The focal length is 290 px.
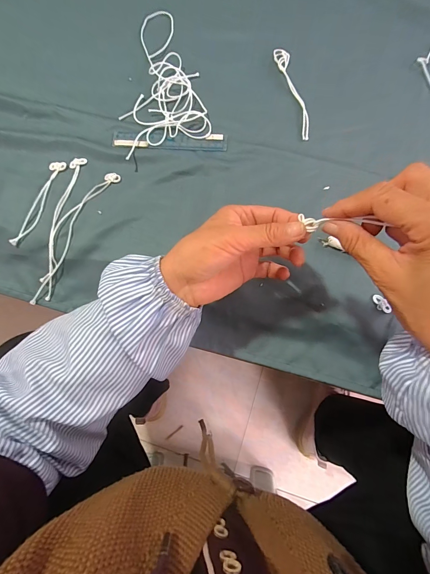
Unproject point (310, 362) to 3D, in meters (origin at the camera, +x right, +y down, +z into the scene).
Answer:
(0.112, 0.089, 0.337)

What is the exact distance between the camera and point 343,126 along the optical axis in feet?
1.30

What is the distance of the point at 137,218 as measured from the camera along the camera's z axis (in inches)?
14.57

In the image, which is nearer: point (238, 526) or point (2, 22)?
point (238, 526)

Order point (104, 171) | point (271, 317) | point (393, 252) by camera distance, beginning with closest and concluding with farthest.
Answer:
point (393, 252) < point (271, 317) < point (104, 171)

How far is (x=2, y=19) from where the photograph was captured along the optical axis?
17.98 inches

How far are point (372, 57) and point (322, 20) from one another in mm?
95

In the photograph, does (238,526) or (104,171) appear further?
(104,171)

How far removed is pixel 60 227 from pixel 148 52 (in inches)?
11.86

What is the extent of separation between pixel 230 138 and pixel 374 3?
0.31m

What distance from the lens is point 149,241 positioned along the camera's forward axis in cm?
36.1

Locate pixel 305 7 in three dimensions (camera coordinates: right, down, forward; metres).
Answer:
(0.136, -0.422, 0.436)

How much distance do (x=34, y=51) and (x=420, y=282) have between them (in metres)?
0.61

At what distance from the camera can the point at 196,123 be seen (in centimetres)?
40.8

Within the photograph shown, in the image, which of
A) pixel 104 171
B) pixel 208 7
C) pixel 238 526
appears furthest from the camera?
pixel 208 7

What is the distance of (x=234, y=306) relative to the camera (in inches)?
13.63

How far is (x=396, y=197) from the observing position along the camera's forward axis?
0.18 m

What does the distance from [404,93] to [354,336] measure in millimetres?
357

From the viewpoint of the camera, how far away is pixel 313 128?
39.4 centimetres

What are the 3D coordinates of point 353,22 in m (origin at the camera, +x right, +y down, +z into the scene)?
(0.204, -0.390, 0.424)

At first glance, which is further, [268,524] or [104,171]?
[104,171]

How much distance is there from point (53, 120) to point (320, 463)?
2.714ft

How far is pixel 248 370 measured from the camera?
80.1 cm
